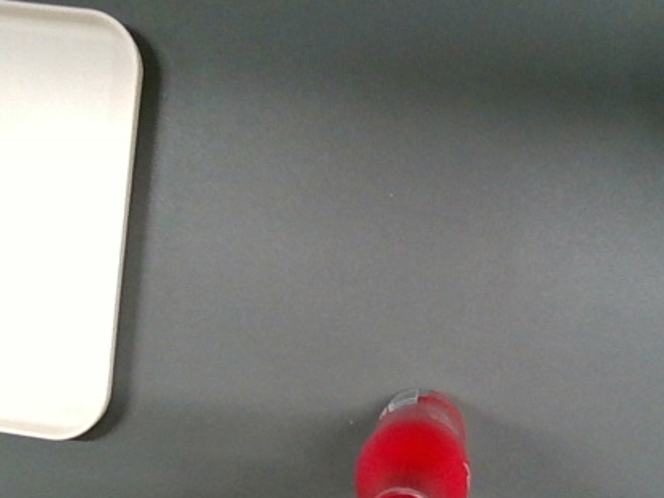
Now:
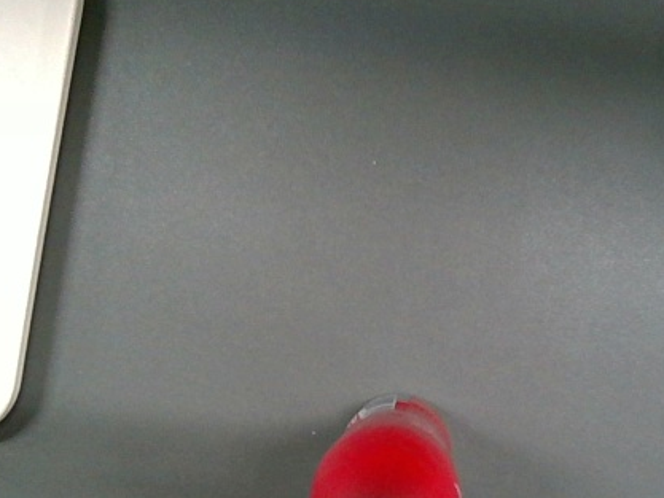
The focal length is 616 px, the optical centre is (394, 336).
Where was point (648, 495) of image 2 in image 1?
[633, 463]
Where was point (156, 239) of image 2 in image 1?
[213, 267]
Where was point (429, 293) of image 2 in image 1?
[442, 302]
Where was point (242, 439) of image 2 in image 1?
[293, 429]
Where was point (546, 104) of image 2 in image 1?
[536, 137]
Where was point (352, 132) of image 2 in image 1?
[372, 170]
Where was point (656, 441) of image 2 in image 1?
[638, 418]
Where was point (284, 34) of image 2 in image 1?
[310, 88]
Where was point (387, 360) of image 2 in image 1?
[409, 359]
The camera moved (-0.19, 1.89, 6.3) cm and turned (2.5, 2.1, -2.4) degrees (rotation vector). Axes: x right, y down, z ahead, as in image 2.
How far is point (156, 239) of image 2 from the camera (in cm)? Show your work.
In image 1: (213, 267)
Lens distortion: small
With the camera's turn undone = (213, 267) rotated by (-2.5, -2.1, 2.4) degrees = (192, 285)
Shift in y = 285 - 239 = 46 px
Pixels from centre = 285 - 336 = -51 px
Depth = (focal length * move down - pixels from centre * move ahead) / shift = (616 * 1.89 - (-51) * 6.3) / 46 = (1164.24 - (-321.3)) / 46 = 1485.54 / 46 = 32.3 cm
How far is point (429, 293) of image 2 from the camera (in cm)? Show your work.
In image 1: (442, 302)
Lens distortion: small
With the camera's turn undone = (442, 302) rotated by (-2.5, -2.1, 2.4) degrees = (420, 331)
Shift in y = 331 - 293 = 38 px
Pixels from centre = 331 - 336 = -5 px
Depth = (focal length * move down - pixels from centre * move ahead) / shift = (616 * 1.89 - (-5) * 6.3) / 38 = (1164.24 - (-31.5)) / 38 = 1195.74 / 38 = 31.5 cm
